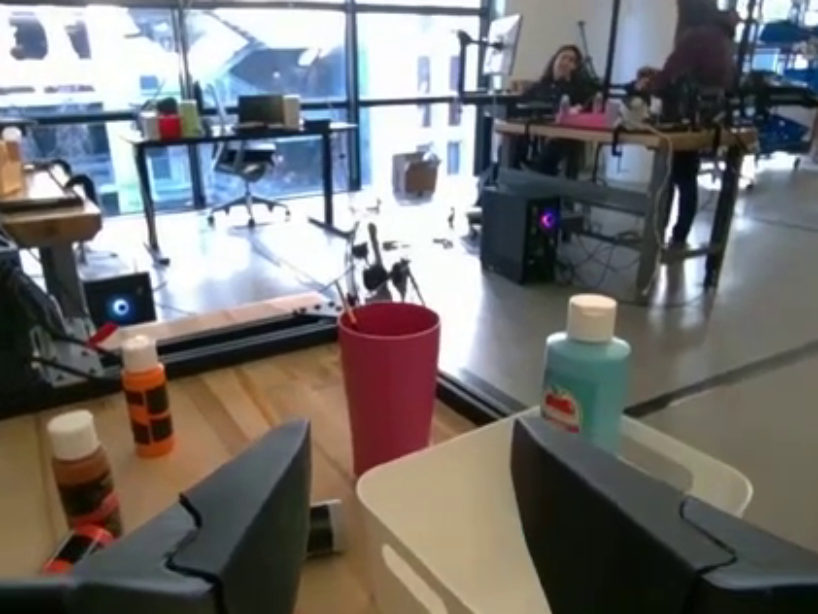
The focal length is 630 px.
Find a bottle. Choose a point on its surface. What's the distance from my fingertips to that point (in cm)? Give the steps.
Where the fingertips would meet: at (426, 449), depth ≈ 10.9 cm
Bottle: at (587, 354), depth ≈ 37.3 cm
Ahead = object depth - fingertip depth = 37.3 - 10.9 = 26.4 cm
Right of the fingertips ≈ 12.1 cm
Down from the fingertips ≈ -1.1 cm
Distance = sqrt(ahead^2 + right^2 + down^2) = sqrt(26.4^2 + 12.1^2 + (-1.1)^2) = 29.1 cm
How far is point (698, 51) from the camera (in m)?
3.157
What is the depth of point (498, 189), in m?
3.572
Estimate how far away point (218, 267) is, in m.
3.858
